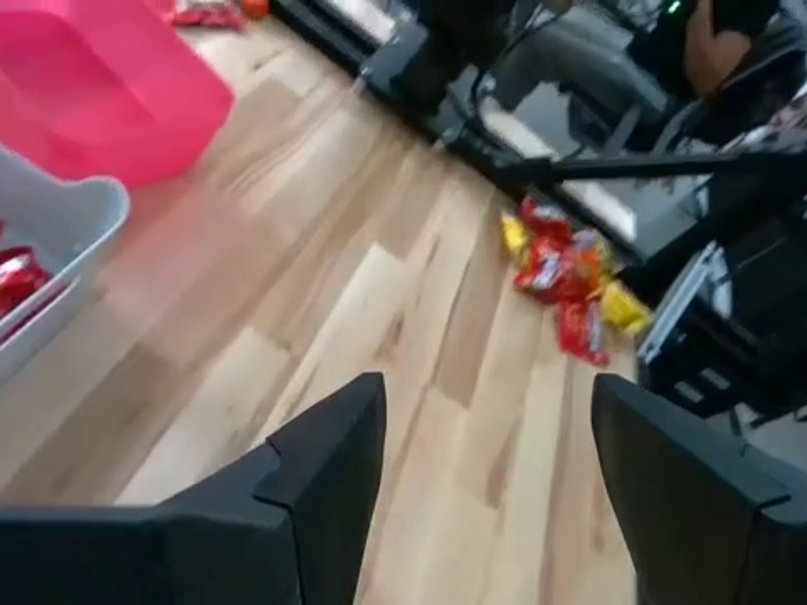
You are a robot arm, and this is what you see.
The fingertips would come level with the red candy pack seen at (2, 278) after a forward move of 15 centimetres.
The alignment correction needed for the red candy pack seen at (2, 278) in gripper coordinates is 22 centimetres to the left and 2 centimetres down.
